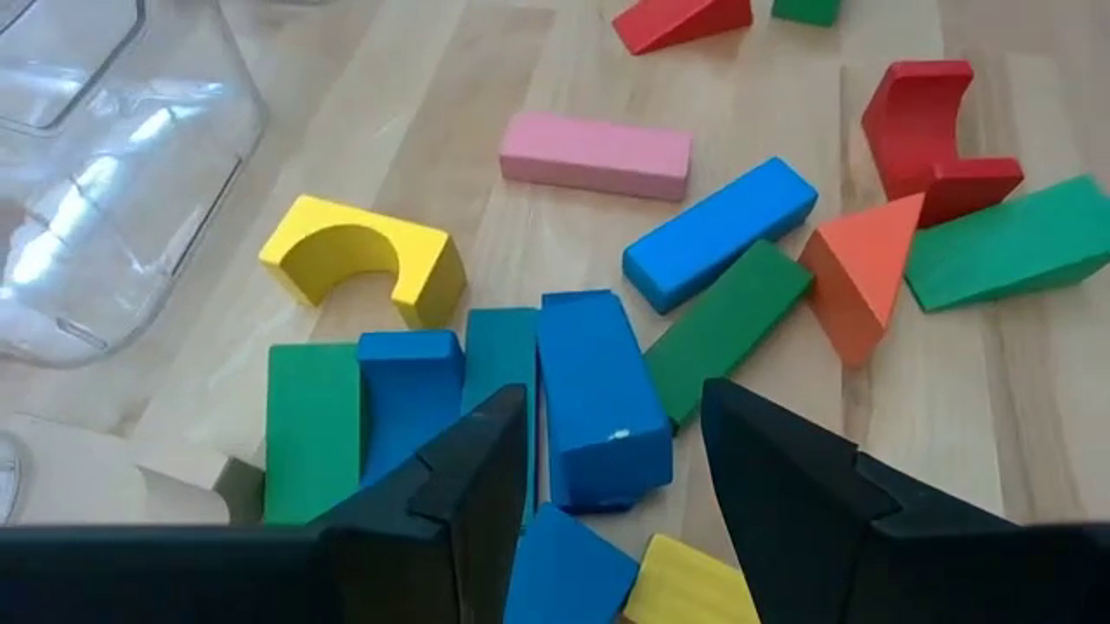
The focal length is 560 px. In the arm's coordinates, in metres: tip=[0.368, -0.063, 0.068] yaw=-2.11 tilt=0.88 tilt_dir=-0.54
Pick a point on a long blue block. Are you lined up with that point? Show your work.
Long blue block: at (599, 399)
Where the gripper would land, going straight down: (598, 475)
Offset right in the image ~ 0.000 m
Offset up in the image ~ 0.019 m
Image right, in the arm's axes = (cos(yaw), sin(yaw)) = (cos(-2.11), sin(-2.11)) = (-0.513, -0.858)
Image up, in the arm's axes = (-sin(yaw), cos(yaw)) = (0.858, -0.513)
Move = offset right * image right + offset up * image up = 0.000 * (-0.513, -0.858) + 0.019 * (0.858, -0.513) = (0.016, -0.010) m
Target = tip + move = (0.368, -0.063) + (0.016, -0.010) = (0.384, -0.073) m
Length of the move = sqrt(0.016**2 + (-0.010)**2) = 0.019 m
Lined up (within 0.02 m)? 0.019 < 0.02, so yes
